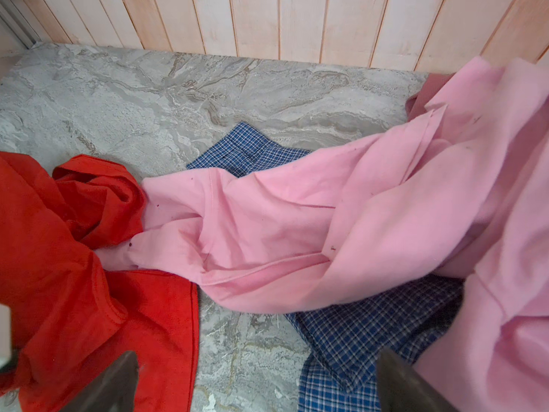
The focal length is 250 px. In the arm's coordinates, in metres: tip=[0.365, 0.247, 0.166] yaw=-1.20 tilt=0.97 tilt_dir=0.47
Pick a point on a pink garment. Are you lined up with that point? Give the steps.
Pink garment: at (489, 192)
Where the gripper would land if it went straight down: (280, 363)
Offset right in the image ≈ 0.117 m
Offset up in the image ≈ 0.070 m
Image right, in the arm's axes = (cos(yaw), sin(yaw)) = (cos(-1.20), sin(-1.20)) = (0.362, -0.932)
Image up, in the arm's axes = (-sin(yaw), cos(yaw)) = (0.932, 0.362)
Move = offset right * image right + offset up * image up = 0.117 * (0.362, -0.932) + 0.070 * (0.932, 0.362) = (0.108, -0.084) m
Goal = tip + move = (0.365, 0.247) + (0.108, -0.084) = (0.473, 0.163) m
Distance to move = sqrt(0.108^2 + (-0.084)^2) = 0.137 m
Lined up (within 0.02 m)? 0.137 >= 0.02, so no
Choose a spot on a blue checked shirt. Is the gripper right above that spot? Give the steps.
Blue checked shirt: at (404, 317)
Where the gripper would land if it went straight down: (280, 363)
Offset right in the image ≈ 0.088 m
Offset up in the image ≈ 0.024 m
Image right, in the arm's axes = (cos(yaw), sin(yaw)) = (cos(-1.20), sin(-1.20)) = (0.362, -0.932)
Image up, in the arm's axes = (-sin(yaw), cos(yaw)) = (0.932, 0.362)
Move = offset right * image right + offset up * image up = 0.088 * (0.362, -0.932) + 0.024 * (0.932, 0.362) = (0.054, -0.073) m
Goal = tip + move = (0.365, 0.247) + (0.054, -0.073) = (0.419, 0.174) m
Distance to move = sqrt(0.054^2 + (-0.073)^2) = 0.091 m
Lined up (within 0.02 m)? 0.091 >= 0.02, so no
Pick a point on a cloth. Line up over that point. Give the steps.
Cloth: at (4, 246)
Where the gripper would land if it went straight down: (280, 363)
Offset right in the image ≈ -0.201 m
Offset up in the image ≈ 0.076 m
Image right, in the arm's axes = (cos(yaw), sin(yaw)) = (cos(-1.20), sin(-1.20)) = (0.362, -0.932)
Image up, in the arm's axes = (-sin(yaw), cos(yaw)) = (0.932, 0.362)
Move = offset right * image right + offset up * image up = -0.201 * (0.362, -0.932) + 0.076 * (0.932, 0.362) = (-0.002, 0.215) m
Goal = tip + move = (0.365, 0.247) + (-0.002, 0.215) = (0.363, 0.462) m
Distance to move = sqrt((-0.002)^2 + 0.215^2) = 0.215 m
Already lined up (within 0.02 m)? 0.215 >= 0.02, so no
